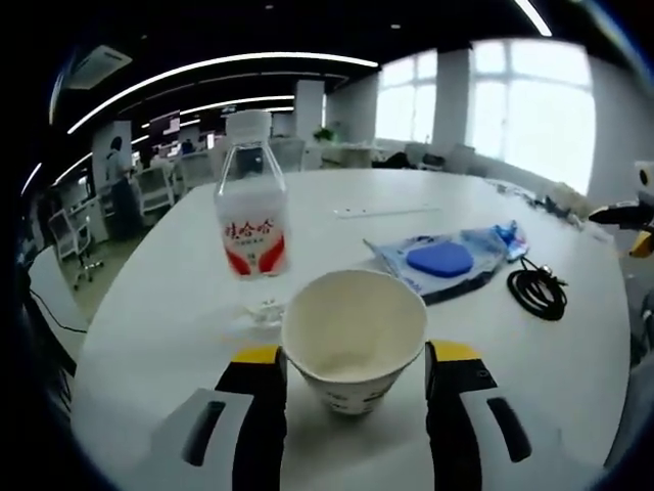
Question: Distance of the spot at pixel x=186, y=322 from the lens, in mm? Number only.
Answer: 170

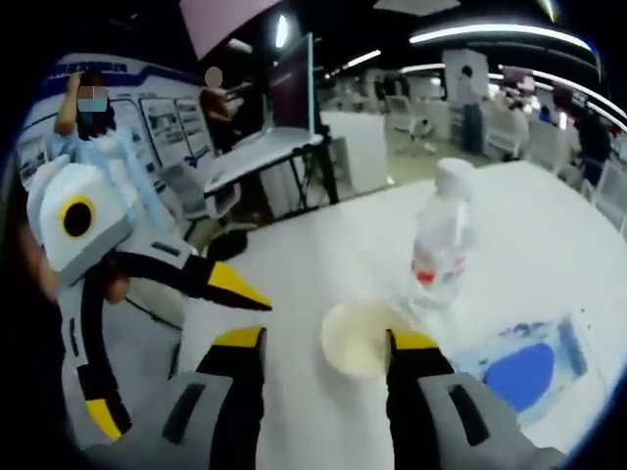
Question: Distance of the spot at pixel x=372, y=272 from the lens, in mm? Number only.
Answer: 289

